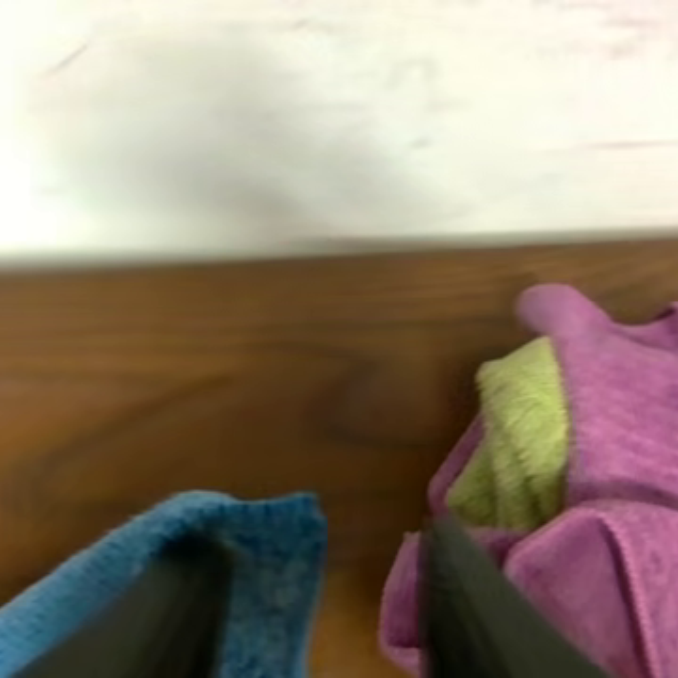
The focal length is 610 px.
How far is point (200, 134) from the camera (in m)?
0.283
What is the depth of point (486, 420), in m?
0.253
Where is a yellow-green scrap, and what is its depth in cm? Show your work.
Pixel: (526, 443)
Edges: (502, 526), (524, 344)
Size in the image = √((524 - 502)² + (526 - 344)²) = 183 px
Physical size ≈ 7.5 cm
Distance from the camera = focal length × physical size / size in the image = 610 × 7.5 / 183 = 25.0 cm
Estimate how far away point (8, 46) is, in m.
0.232
